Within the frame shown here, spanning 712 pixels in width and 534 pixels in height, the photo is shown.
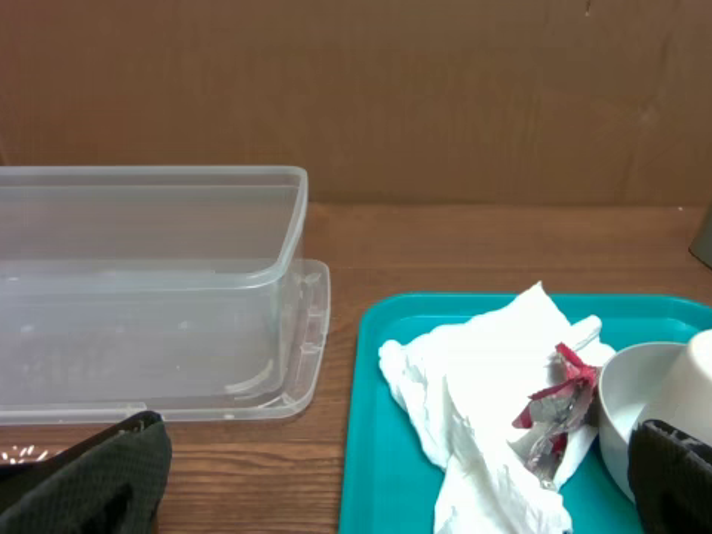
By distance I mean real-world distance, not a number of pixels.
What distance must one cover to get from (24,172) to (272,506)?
33.7cm

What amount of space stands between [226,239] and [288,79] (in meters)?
0.218

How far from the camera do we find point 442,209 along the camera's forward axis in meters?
0.591

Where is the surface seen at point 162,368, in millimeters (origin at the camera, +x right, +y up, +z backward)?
(-116, -62, -303)

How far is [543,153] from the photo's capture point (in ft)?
1.867

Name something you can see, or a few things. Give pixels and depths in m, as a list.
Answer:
- grey bowl (626,413): 0.284 m
- red foil packet (556,393): 0.291 m

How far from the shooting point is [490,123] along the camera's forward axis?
0.555 meters

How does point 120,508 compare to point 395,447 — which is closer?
point 120,508

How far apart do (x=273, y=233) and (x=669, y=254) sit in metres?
0.410

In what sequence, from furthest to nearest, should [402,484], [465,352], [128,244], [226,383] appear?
1. [128,244]
2. [465,352]
3. [226,383]
4. [402,484]

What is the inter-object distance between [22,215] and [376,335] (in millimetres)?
318

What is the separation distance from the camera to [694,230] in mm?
531

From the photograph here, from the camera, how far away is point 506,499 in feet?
0.722

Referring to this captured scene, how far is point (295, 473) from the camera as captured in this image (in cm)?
27.5

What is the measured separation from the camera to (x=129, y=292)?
0.871ft

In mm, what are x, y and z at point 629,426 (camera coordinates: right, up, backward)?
(170, -99, -282)

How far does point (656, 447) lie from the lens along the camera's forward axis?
8.1cm

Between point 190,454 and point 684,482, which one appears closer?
point 684,482
